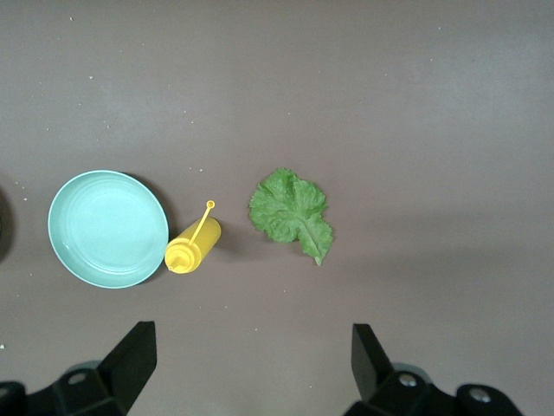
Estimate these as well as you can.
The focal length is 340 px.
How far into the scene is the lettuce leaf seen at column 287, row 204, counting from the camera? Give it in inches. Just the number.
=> 21
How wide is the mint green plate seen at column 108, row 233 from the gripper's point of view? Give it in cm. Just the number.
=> 20
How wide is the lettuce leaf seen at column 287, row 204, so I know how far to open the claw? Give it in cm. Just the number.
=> 14
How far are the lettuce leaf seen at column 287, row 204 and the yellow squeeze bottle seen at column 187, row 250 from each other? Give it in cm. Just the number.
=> 19
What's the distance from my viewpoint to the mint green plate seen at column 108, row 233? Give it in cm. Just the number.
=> 56
